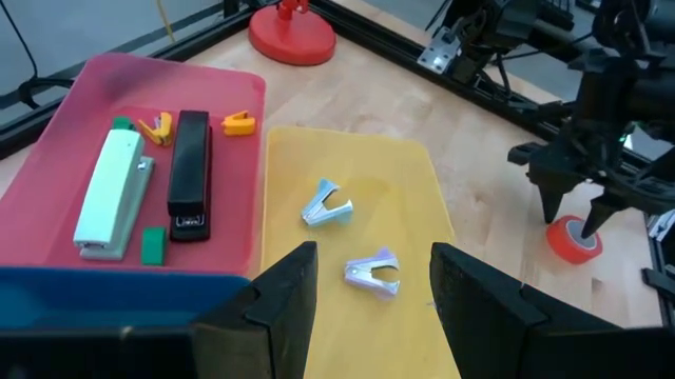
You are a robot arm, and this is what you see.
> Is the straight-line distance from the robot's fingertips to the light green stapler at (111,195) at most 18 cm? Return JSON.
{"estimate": false}
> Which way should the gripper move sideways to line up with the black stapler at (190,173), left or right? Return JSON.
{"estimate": "left"}
